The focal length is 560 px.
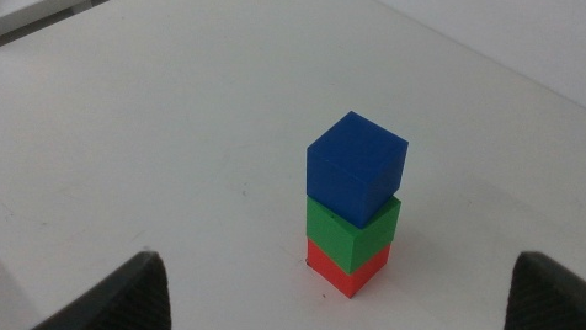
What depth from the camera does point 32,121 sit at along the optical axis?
60.2cm

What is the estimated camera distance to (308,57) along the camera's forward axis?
67.6cm

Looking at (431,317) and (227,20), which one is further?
(227,20)

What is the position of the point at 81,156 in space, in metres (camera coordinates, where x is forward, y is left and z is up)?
(0.569, 0.212, 0.008)

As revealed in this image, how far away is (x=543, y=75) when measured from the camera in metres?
0.638

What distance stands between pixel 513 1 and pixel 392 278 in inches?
13.98

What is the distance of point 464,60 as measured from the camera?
675 millimetres

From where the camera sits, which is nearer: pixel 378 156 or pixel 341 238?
pixel 378 156

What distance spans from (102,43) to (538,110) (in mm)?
522

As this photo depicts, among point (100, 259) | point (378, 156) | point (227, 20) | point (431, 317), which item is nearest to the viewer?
point (378, 156)

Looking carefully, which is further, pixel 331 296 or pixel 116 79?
pixel 116 79

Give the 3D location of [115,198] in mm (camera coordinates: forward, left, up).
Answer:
(534, 168, -32)

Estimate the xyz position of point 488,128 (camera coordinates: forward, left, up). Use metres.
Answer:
(0.599, -0.212, 0.039)

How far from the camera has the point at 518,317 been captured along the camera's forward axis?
113 millimetres

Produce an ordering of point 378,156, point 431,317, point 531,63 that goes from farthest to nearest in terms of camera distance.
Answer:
point 531,63
point 431,317
point 378,156

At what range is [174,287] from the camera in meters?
0.472

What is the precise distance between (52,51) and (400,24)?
0.437 m

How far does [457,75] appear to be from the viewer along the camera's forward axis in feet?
2.158

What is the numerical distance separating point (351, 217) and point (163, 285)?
0.287 meters

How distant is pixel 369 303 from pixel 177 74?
13.83 inches

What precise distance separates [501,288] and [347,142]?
8.16 inches

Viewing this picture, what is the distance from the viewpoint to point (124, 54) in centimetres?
67.4

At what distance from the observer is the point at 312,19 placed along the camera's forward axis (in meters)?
0.729
